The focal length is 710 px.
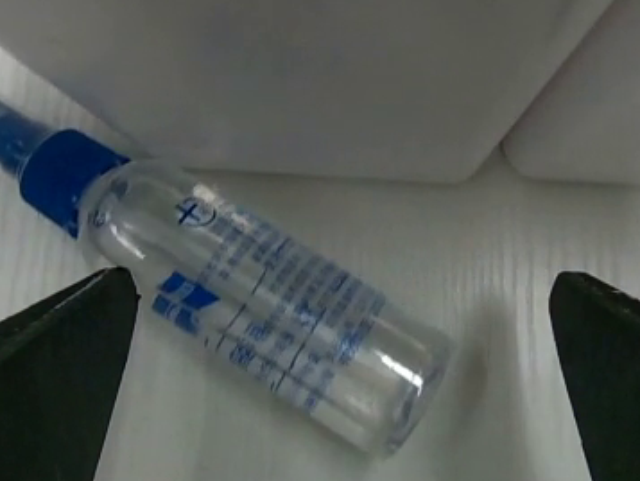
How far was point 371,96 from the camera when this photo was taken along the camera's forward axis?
115mm

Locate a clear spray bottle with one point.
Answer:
(242,298)

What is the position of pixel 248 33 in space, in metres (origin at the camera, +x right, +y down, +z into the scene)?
(-0.010, -0.028, 0.094)

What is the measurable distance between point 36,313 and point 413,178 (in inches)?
3.71

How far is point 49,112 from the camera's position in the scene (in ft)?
0.630

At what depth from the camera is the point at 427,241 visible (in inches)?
7.16

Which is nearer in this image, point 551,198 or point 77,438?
point 77,438

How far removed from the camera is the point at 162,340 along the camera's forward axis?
182 mm

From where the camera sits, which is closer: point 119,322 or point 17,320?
point 17,320

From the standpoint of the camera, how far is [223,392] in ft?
0.589

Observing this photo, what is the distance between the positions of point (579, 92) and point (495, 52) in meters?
0.034

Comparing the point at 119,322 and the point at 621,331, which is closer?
the point at 621,331

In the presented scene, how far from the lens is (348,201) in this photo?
0.184m

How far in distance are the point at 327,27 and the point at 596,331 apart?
7.1 centimetres

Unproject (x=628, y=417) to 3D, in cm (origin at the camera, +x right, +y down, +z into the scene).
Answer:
(4.7, 2.7, 10.9)

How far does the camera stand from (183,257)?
164mm

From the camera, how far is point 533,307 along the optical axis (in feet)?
0.585

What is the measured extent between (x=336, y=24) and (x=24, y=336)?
0.211ft
